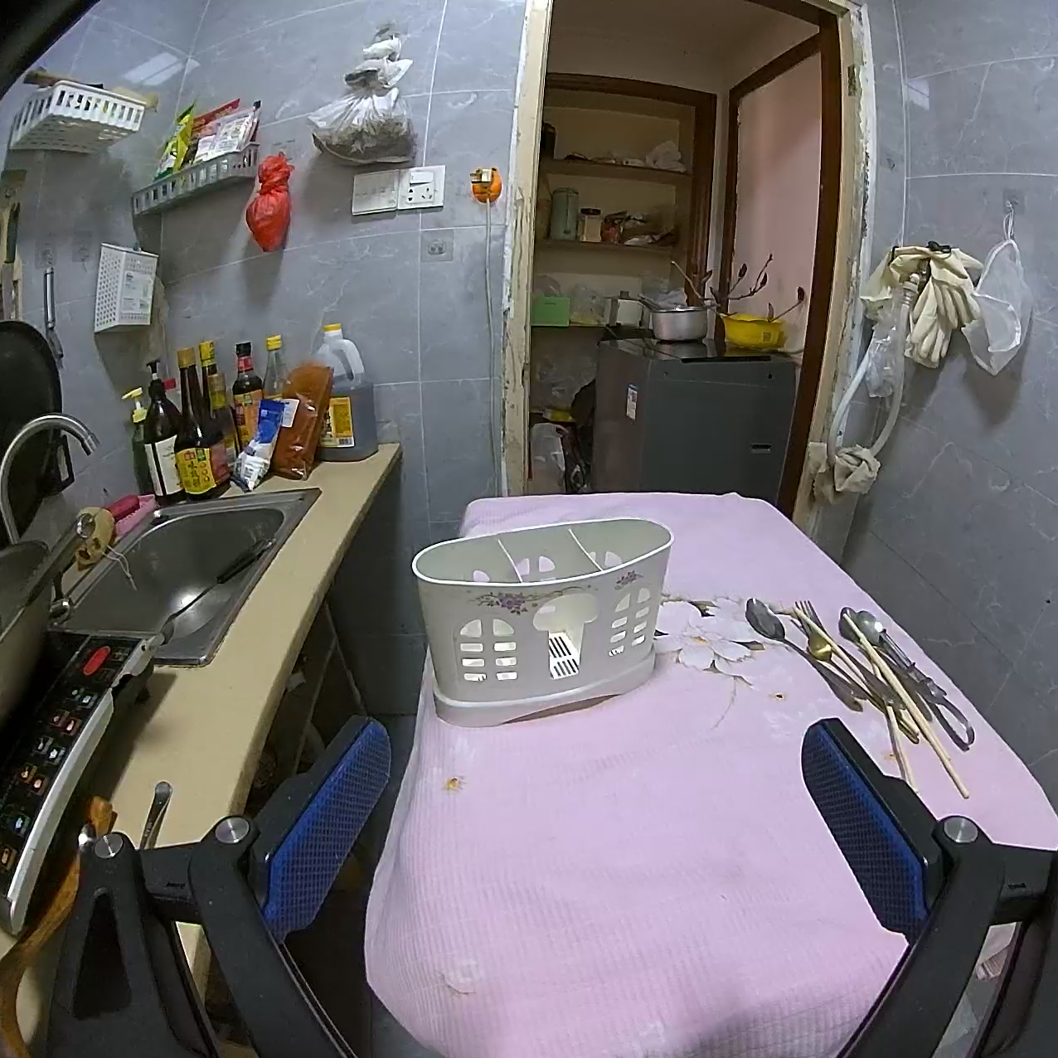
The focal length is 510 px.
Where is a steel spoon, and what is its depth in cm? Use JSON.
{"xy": [763, 619], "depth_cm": 49.3}
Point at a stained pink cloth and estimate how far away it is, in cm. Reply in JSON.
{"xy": [620, 885], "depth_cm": 26.3}
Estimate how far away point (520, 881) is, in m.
0.261
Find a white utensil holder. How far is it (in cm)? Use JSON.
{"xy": [537, 619], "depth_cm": 33.4}
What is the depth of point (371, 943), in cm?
21.2
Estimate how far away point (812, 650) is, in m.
0.447
